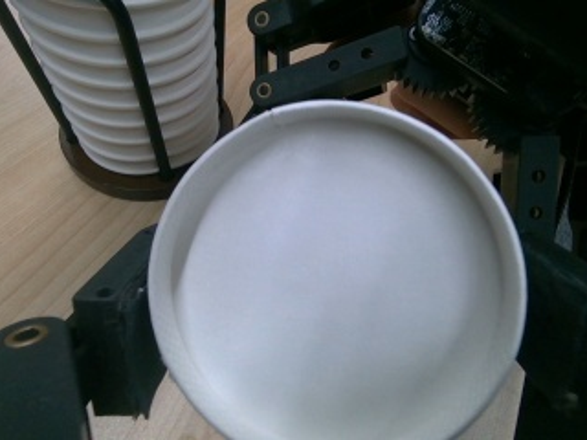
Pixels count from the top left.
(1) camera to the spot at (529, 88) longer than camera to the spot at (98, 26)? Write 1 for yes and 0 for no.
Solution: 0
(2) camera to the spot at (509, 208) longer than camera to the spot at (200, 283)? Write 1 for yes and 0 for no.
Solution: 1
(3) camera to the spot at (13, 79) longer than camera to the spot at (54, 61)? Write 1 for yes and 0 for no.
Solution: 1
(4) How far is the spot at (455, 349) from me, looking through this camera?
Solution: 7.3 centimetres
(5) distance the spot at (98, 26) and the spot at (509, 208)
Solution: 16.3 centimetres
(6) The spot at (54, 61) from the spot at (13, 79), distance?
Solution: 13.6 centimetres
